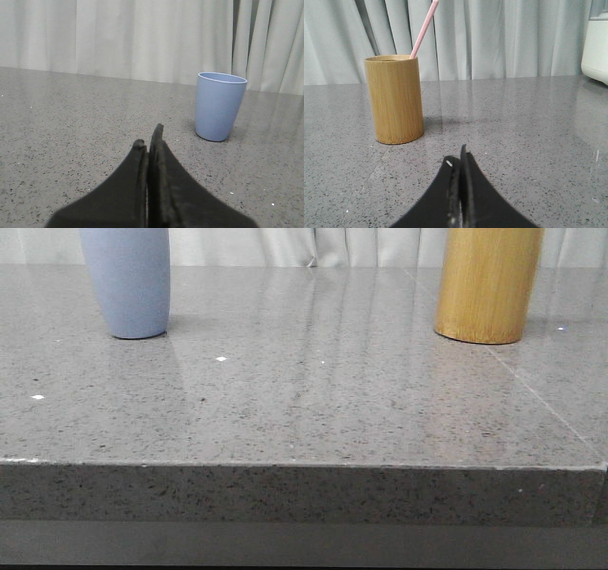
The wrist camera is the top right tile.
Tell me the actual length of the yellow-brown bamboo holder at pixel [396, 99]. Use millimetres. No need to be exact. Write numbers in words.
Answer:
One hundred fifty millimetres
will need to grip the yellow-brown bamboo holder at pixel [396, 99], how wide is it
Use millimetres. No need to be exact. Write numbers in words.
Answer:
Seventy-eight millimetres
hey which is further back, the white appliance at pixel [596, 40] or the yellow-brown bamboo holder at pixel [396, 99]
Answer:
The white appliance
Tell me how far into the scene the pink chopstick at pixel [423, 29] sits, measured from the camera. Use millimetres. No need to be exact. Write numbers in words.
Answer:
Three hundred forty-four millimetres
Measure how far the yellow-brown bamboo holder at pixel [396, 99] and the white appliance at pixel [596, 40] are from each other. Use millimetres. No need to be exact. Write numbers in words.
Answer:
Five hundred twenty millimetres
